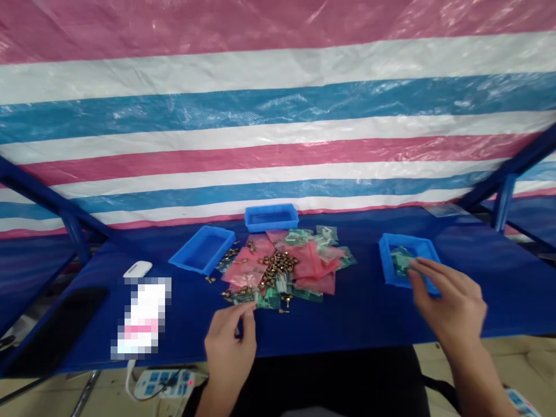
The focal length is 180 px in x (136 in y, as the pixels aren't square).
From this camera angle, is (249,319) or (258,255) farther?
(258,255)

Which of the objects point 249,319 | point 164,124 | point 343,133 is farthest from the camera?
point 343,133

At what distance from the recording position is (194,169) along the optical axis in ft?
1.474

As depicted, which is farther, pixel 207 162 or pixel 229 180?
pixel 229 180

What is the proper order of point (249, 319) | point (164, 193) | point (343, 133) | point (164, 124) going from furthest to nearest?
point (164, 193)
point (343, 133)
point (164, 124)
point (249, 319)

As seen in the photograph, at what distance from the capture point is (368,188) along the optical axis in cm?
52.7

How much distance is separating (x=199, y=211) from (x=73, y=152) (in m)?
0.318

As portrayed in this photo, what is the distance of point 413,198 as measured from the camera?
58.8cm

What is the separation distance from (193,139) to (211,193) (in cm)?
18.4

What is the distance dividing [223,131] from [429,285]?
0.516 meters

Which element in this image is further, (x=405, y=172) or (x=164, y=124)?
(x=405, y=172)

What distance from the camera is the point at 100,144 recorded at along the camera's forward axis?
368 millimetres

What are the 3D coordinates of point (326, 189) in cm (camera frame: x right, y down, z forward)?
(14.0, -7.4, 54.1)

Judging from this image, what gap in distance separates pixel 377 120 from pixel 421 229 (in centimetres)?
57.3

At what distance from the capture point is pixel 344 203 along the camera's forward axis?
1.922ft

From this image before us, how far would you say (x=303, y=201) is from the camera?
576 millimetres

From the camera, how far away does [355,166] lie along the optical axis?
488mm

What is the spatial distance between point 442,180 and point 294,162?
42.6cm

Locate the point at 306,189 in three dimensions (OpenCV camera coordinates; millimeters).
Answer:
(83, -74, 542)

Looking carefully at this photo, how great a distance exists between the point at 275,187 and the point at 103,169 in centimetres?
42.5

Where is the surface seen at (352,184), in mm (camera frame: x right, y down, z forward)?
(208, -89, 528)

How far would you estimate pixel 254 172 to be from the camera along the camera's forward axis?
47.9 centimetres

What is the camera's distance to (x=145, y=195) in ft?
1.562
